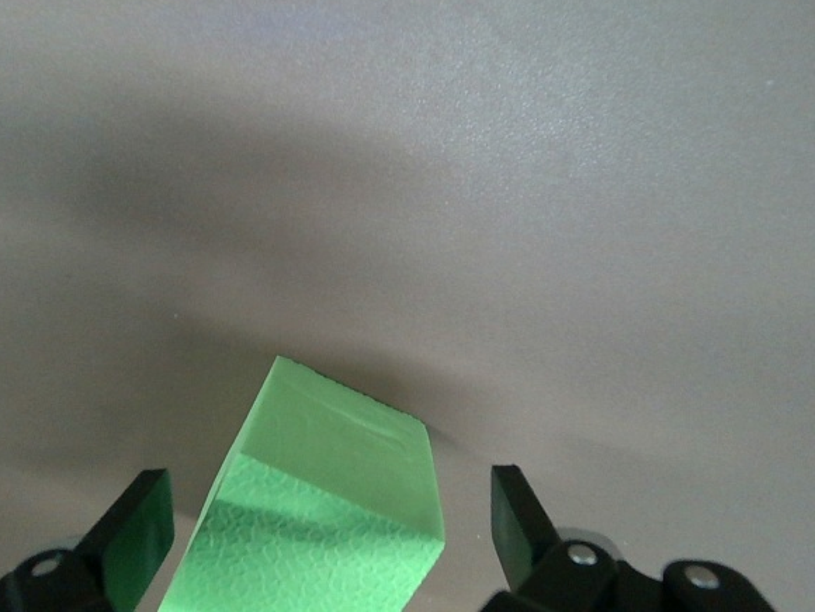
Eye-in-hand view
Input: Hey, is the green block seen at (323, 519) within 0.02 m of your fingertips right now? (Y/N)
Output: N
